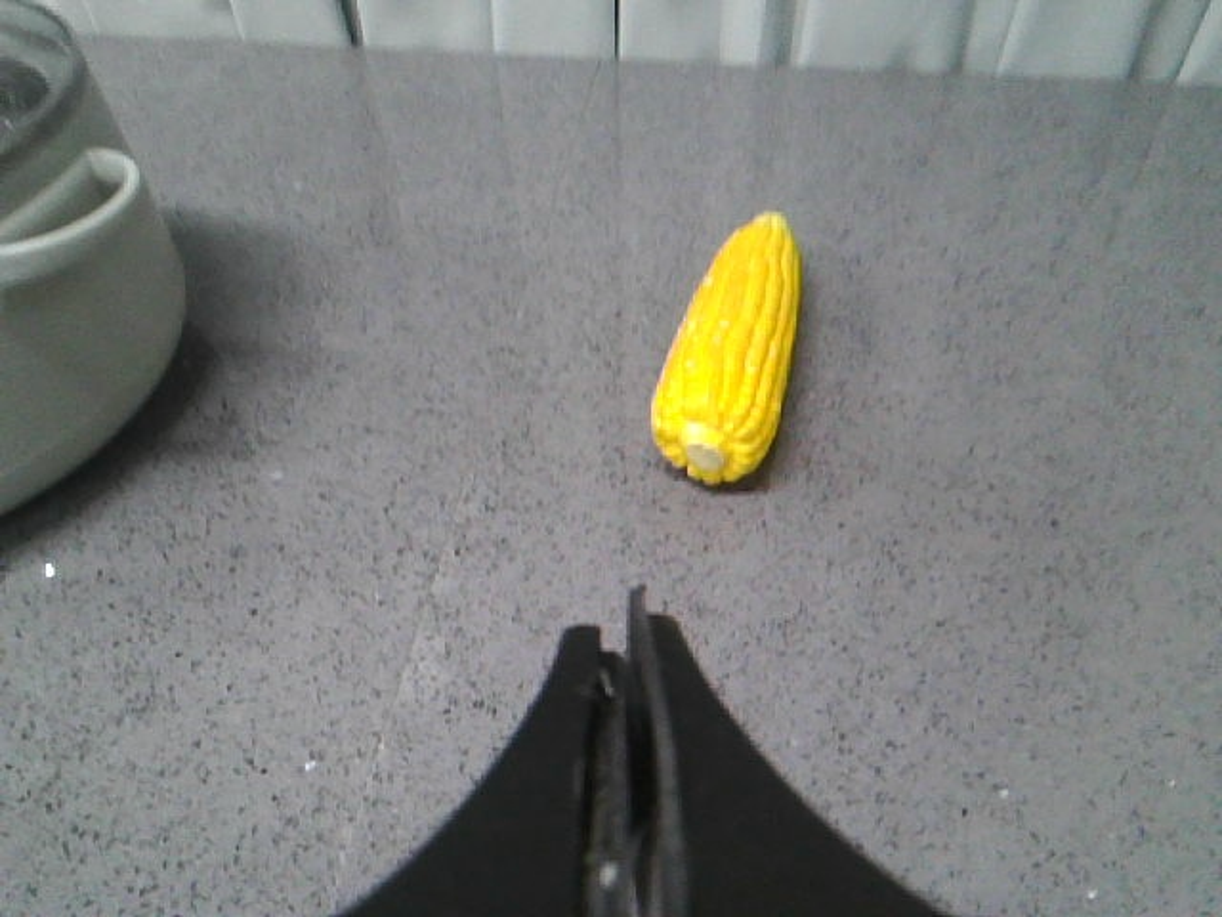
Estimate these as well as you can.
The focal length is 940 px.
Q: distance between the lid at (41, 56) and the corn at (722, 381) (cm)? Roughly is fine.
They're about 30 cm apart.
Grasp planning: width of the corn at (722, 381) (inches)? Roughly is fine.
I'd say 2 in.
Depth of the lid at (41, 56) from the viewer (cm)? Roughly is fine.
Estimated at 37 cm.
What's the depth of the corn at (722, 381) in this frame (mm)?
Somewhere near 372 mm.
